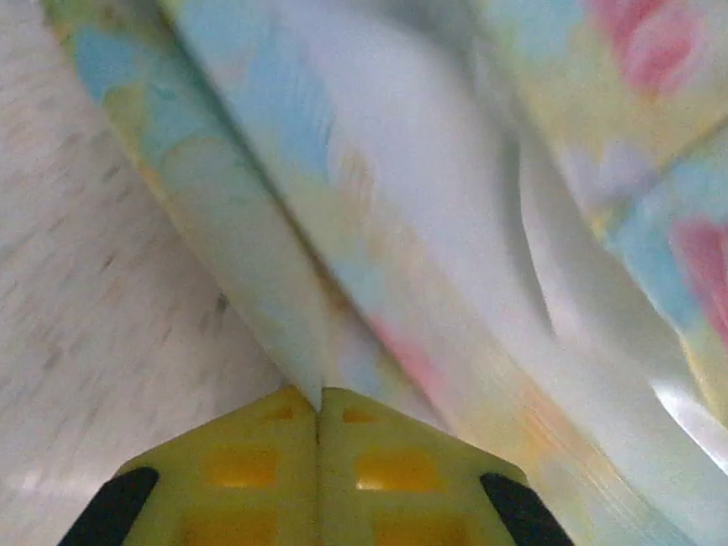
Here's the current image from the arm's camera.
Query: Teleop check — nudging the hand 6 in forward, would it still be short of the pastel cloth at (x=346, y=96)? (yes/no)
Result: no
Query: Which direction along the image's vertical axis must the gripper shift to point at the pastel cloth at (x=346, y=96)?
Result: up
